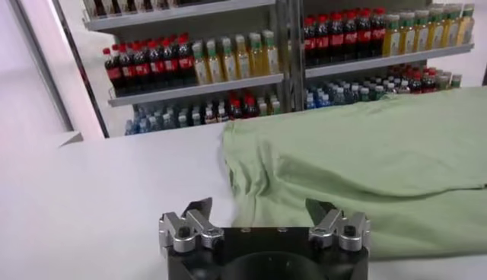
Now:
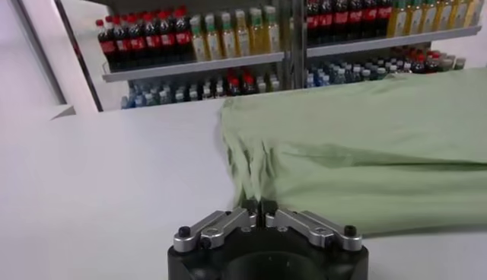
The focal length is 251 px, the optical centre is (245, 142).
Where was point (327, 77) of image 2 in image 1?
[326, 96]
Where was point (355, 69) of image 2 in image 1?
[354, 88]
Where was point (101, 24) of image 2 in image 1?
[108, 52]
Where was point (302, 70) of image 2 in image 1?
[302, 90]
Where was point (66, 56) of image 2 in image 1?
[74, 82]
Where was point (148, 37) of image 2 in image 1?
[152, 63]
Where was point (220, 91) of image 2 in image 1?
[222, 113]
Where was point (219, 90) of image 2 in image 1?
[221, 111]
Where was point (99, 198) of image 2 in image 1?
[105, 223]
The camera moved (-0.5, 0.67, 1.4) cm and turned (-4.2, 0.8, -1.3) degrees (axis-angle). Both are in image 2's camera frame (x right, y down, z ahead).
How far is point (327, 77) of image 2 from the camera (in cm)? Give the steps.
In image 1: (326, 96)
Lens distortion: small
Without the rotation = (326, 96) rotated by (4.2, -0.8, 1.3) degrees = (325, 79)
Shift in x = 325 - 327 = -2 px, too small to triangulate
Depth ≈ 130.7 cm
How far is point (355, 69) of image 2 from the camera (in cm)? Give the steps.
In image 1: (354, 88)
Lens distortion: small
Without the rotation = (354, 88) rotated by (4.2, -0.8, 1.3) degrees = (353, 71)
Shift in x = 353 - 355 = -2 px, too small to triangulate
Depth ≈ 129.7 cm
